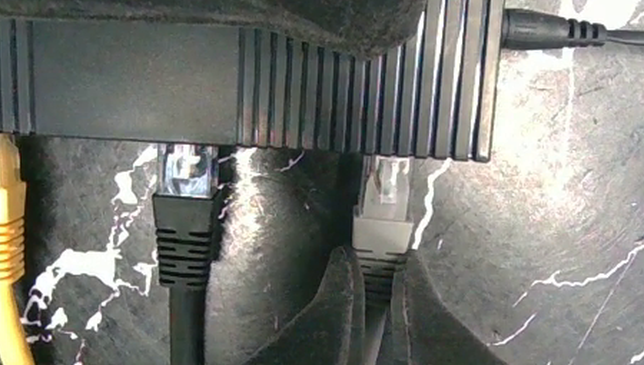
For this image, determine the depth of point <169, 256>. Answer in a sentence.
I'd estimate 14.7cm.
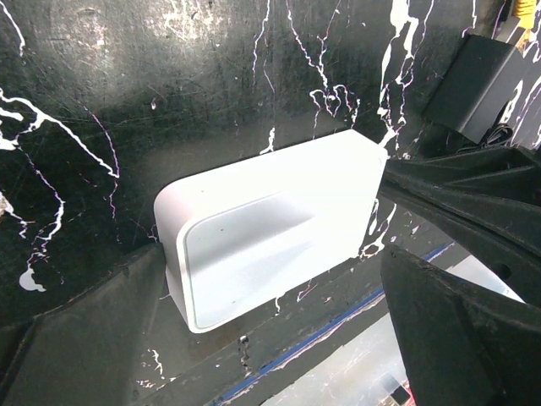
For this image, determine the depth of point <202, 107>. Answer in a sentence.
I'd estimate 12.7cm.
